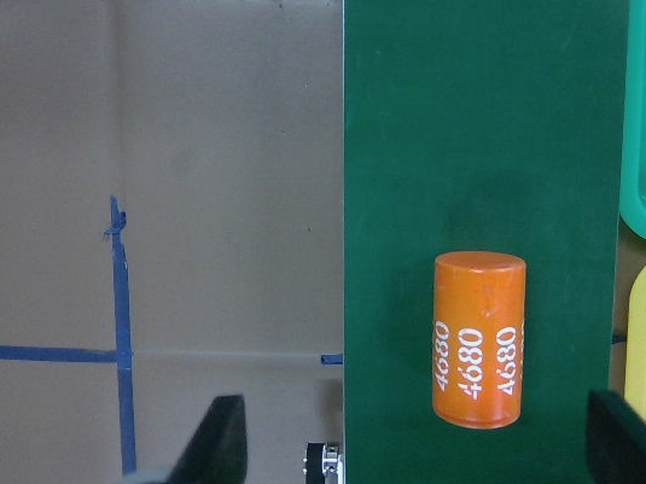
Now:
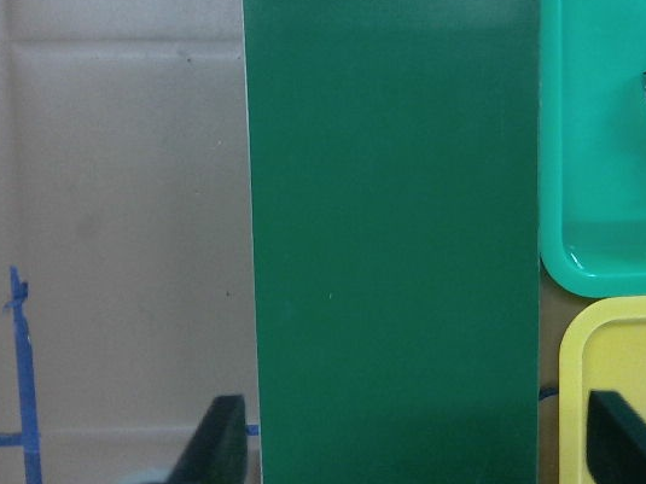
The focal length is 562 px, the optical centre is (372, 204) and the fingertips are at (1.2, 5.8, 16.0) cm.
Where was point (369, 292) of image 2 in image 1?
[452, 225]
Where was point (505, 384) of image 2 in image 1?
[581, 319]
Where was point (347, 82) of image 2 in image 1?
[441, 21]
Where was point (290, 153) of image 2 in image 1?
[383, 89]
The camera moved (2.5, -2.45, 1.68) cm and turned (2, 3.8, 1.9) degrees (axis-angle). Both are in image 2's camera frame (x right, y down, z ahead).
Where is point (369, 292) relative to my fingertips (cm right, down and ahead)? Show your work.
In image 1: (452, 225)
Lens distortion: small
Corrected for the turn = (452, 225) rotated by (-2, -3.8, -1.9) degrees = (415, 242)
Parallax in y = 242 - 292 = -50 px
Pixels from centre = 242 - 204 = 38 px
Depth = (focal length * move down - pixels from centre * move ahead) / parallax = (562 * (-2.45) - 38 * 1.68) / (-50) = (-1376.9 - 63.84) / (-50) = -1440.74 / (-50) = 28.8 cm
Right of the camera = (x - centre x) * depth / focal length = (369 - 372) * 28.8 / 562 = -0.2 cm
Down from the camera = (y - centre y) * depth / focal length = (292 - 204) * 28.8 / 562 = 4.5 cm
From the fingertips = (right, down, depth) - fingertips = (-0.2, 4.5, 28.8) - (1.2, 5.8, 16.0) = (-1.4, -1.3, 12.8) cm
Would closing now pinch that exact spot? no
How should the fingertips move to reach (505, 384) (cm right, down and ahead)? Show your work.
In image 1: (581, 319)
Lens distortion: small
Corrected for the turn = (581, 319) rotated by (-2, -3.8, -1.9) degrees = (545, 330)
Parallax in y = 330 - 384 = -54 px
Pixels from centre = 330 - 204 = 126 px
Depth = (focal length * move down - pixels from centre * move ahead) / parallax = (562 * (-2.45) - 126 * 1.68) / (-54) = (-1376.9 - 211.68) / (-54) = -1588.58 / (-54) = 29.4 cm
Right of the camera = (x - centre x) * depth / focal length = (505 - 372) * 29.4 / 562 = 7.0 cm
Down from the camera = (y - centre y) * depth / focal length = (384 - 204) * 29.4 / 562 = 9.4 cm
From the fingertips = (right, down, depth) - fingertips = (7.0, 9.4, 29.4) - (1.2, 5.8, 16.0) = (5.8, 3.6, 13.4) cm
Would closing now pinch that exact spot? no
